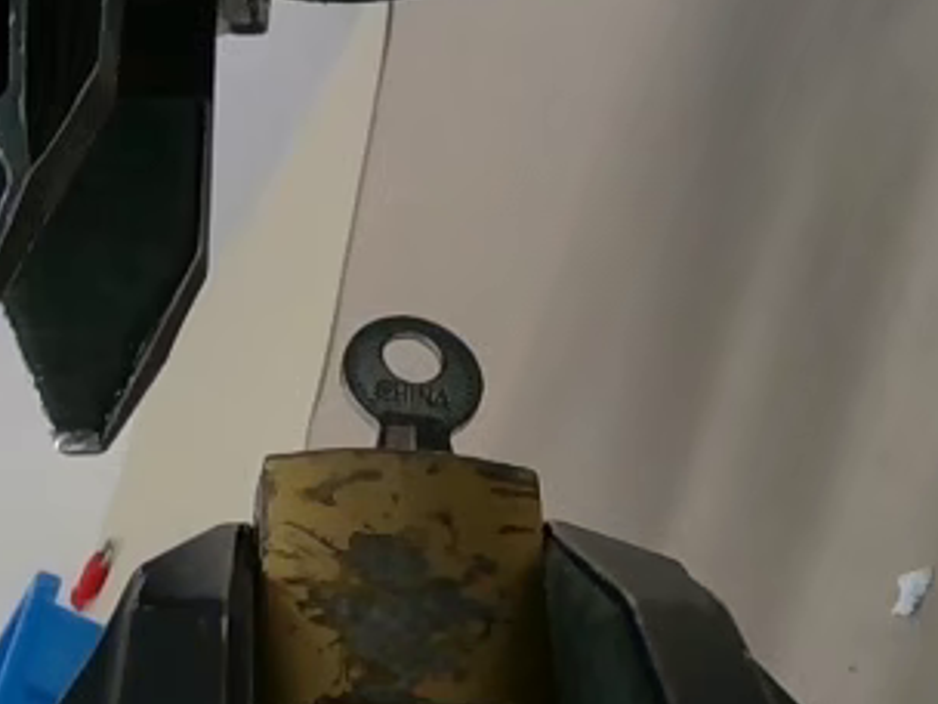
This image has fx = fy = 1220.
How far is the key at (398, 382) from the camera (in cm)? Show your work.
Actual size ≈ 1.2 cm
Endpoints: (347, 382), (482, 382)
Size in the image = 482 - 347 = 135 px
Distance = focal length · actual size / size in the image = 1220 · 1.2 / 135 = 10.8 cm
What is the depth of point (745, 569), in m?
0.173
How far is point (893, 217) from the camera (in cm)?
17.0
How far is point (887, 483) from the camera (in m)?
0.152
